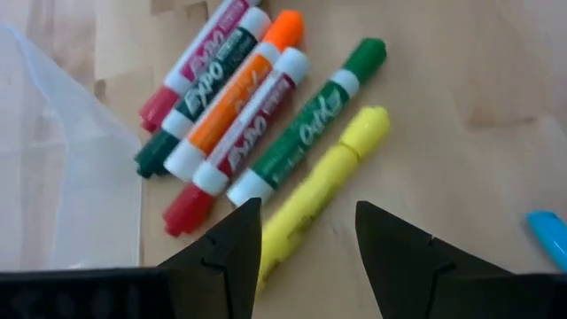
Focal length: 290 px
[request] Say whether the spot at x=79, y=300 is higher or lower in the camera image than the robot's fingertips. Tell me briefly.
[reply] In the camera image, the spot at x=79, y=300 appears lower than the robot's fingertips.
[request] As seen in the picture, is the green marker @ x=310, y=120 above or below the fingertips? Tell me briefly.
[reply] In the picture, the green marker @ x=310, y=120 is above the fingertips.
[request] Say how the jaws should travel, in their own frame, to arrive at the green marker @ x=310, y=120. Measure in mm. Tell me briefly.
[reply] It's 2 mm right, 25 mm up and 51 mm forward.
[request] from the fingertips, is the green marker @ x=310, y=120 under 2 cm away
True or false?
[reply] False.
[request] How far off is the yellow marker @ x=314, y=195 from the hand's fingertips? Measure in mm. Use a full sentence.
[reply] From the fingertips, the distance to the yellow marker @ x=314, y=195 comes to 28 mm.
